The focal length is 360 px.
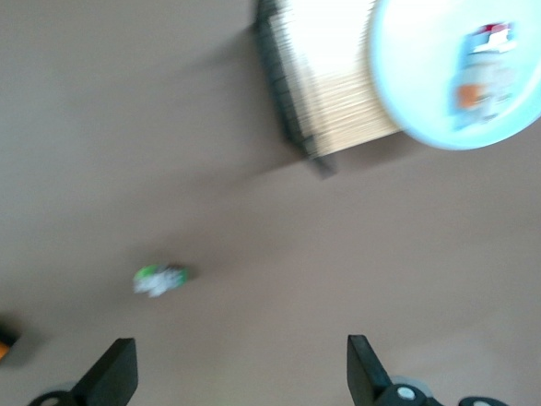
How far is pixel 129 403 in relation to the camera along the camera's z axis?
1.976 feet

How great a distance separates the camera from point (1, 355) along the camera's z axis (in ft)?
1.65

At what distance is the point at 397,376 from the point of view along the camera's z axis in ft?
2.05

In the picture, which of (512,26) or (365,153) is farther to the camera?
(365,153)

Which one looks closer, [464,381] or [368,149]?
[368,149]

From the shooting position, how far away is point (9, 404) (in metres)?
0.58

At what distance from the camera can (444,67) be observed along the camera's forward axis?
0.33m

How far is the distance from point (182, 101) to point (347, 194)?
0.866 feet

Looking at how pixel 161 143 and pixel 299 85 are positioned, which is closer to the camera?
pixel 299 85

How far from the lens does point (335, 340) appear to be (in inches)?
23.44

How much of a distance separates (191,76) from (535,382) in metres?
0.79

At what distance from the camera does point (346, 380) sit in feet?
2.04

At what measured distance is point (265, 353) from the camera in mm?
593

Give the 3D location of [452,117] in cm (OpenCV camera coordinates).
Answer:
(17.4, -8.1, 34.2)

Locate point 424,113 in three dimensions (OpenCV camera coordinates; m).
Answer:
(0.145, -0.084, 0.339)

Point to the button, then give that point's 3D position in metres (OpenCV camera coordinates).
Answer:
(485, 67), at (0.195, -0.123, 0.326)

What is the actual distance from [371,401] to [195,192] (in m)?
0.42

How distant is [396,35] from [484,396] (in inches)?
26.55

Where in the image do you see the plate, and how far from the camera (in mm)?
(429, 87), 331 mm
